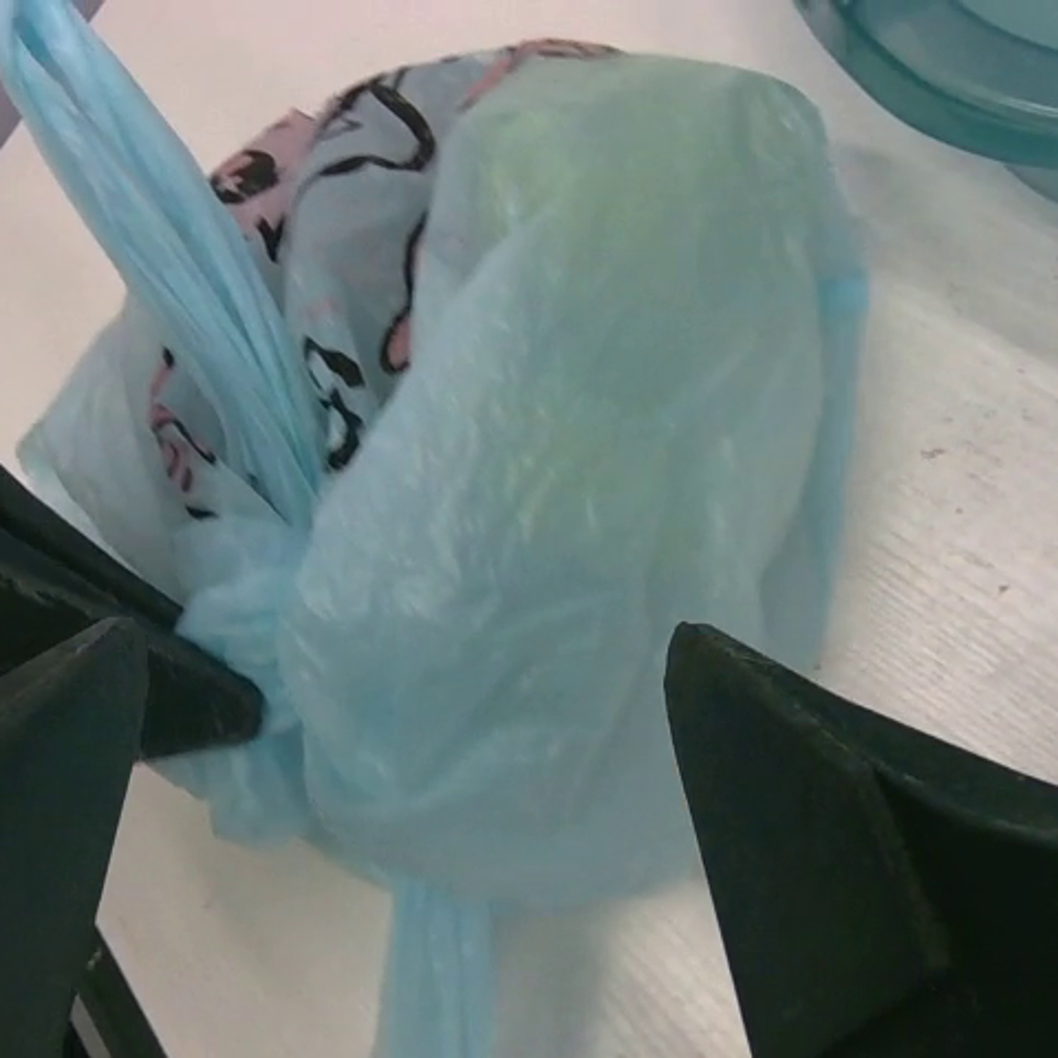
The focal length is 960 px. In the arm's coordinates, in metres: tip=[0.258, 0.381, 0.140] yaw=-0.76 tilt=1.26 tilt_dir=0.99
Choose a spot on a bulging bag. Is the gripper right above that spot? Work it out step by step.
Bulging bag: at (554, 441)
Spot straight below the gripper: (485, 675)
Offset right in the picture ≈ 0.017 m
Offset up in the picture ≈ 0.041 m
Picture right, in the arm's axes = (cos(yaw), sin(yaw)) = (cos(-0.76), sin(-0.76)) = (0.725, -0.689)
Picture up, in the arm's axes = (-sin(yaw), cos(yaw)) = (0.689, 0.725)
Move = offset right * picture right + offset up * picture up = 0.017 * (0.725, -0.689) + 0.041 * (0.689, 0.725) = (0.041, 0.018) m
Target = tip + move = (0.258, 0.381) + (0.041, 0.018) = (0.299, 0.399) m
Length of the move = sqrt(0.041^2 + 0.018^2) = 0.045 m
Lined up (within 0.02 m)? 0.045 >= 0.02, so no
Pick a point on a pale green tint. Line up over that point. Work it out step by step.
Pale green tint: at (609, 188)
Spot straight below the gripper: (485, 675)
Offset right in the picture ≈ 0.032 m
Offset up in the picture ≈ 0.090 m
Picture right, in the arm's axes = (cos(yaw), sin(yaw)) = (cos(-0.76), sin(-0.76)) = (0.725, -0.689)
Picture up, in the arm's axes = (-sin(yaw), cos(yaw)) = (0.689, 0.725)
Move = offset right * picture right + offset up * picture up = 0.032 * (0.725, -0.689) + 0.090 * (0.689, 0.725) = (0.085, 0.043) m
Target = tip + move = (0.258, 0.381) + (0.085, 0.043) = (0.343, 0.424) m
Length of the move = sqrt(0.085^2 + 0.043^2) = 0.095 m
Already lined up (within 0.02 m)? 0.095 >= 0.02, so no
